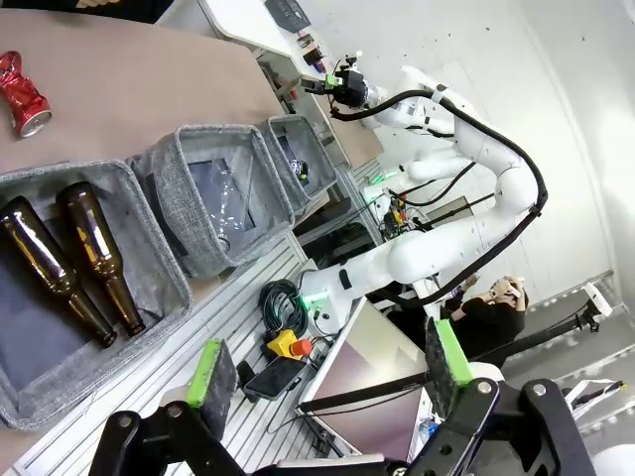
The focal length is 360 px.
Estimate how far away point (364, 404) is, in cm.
94.6
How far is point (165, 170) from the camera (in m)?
0.466
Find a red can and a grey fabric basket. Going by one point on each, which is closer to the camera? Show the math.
Red can: pixel (30, 106), depth ≈ 32.4 cm
Grey fabric basket: pixel (205, 253), depth ≈ 49.5 cm
Compare the depths: 32.4 < 49.5
Closer: red can
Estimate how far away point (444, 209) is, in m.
3.033
